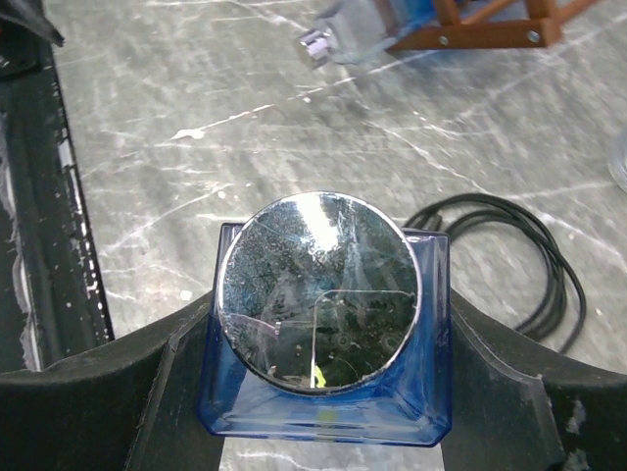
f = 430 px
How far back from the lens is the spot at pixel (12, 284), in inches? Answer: ~16.9 inches
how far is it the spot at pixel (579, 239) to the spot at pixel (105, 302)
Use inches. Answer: ~18.4 inches
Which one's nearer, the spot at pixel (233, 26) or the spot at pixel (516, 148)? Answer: the spot at pixel (516, 148)
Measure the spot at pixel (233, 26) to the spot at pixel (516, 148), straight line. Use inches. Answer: ~14.2 inches
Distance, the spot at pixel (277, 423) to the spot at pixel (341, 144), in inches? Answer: ~15.0 inches
